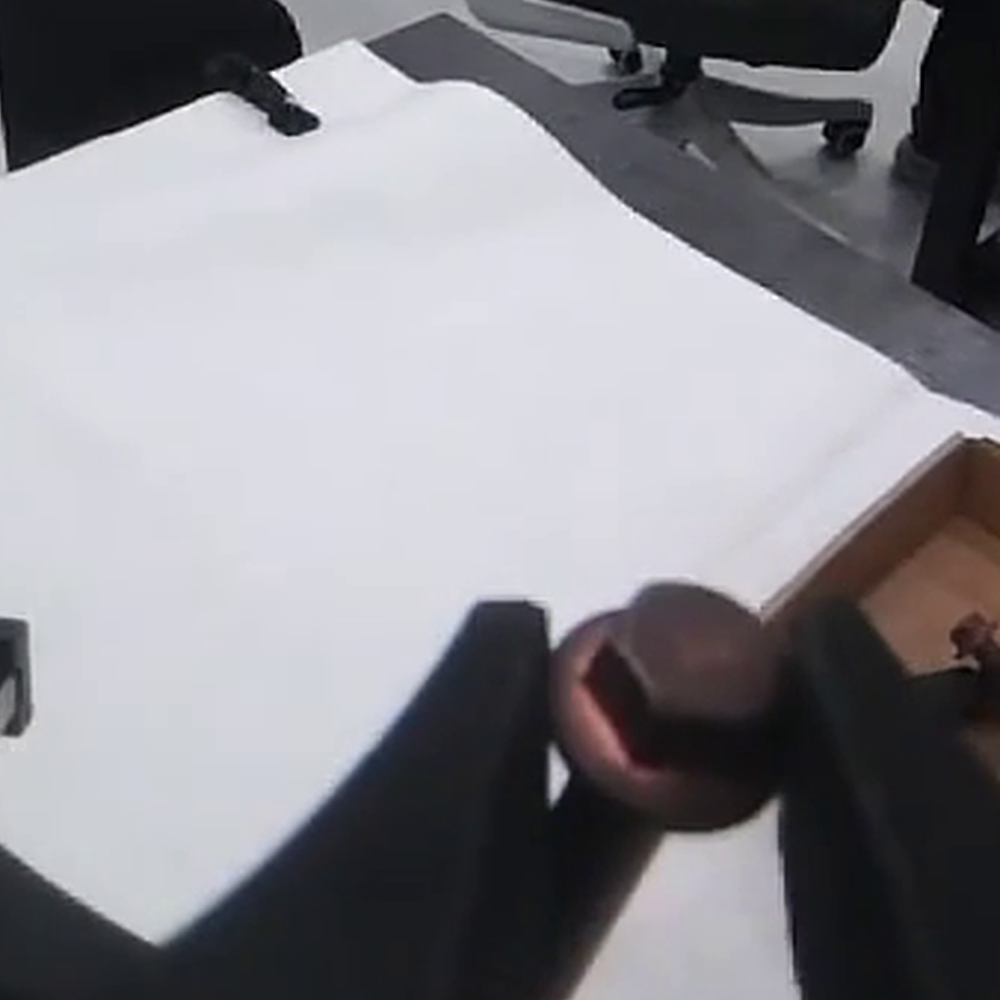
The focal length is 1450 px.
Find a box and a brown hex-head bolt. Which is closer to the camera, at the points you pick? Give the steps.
Box: at (992, 536), depth ≈ 59.9 cm
Brown hex-head bolt: at (670, 684), depth ≈ 10.9 cm
Compare the depths: 10.9 < 59.9
Answer: brown hex-head bolt
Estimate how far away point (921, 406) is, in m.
0.662
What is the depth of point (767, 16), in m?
1.598
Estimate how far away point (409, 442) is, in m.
0.611
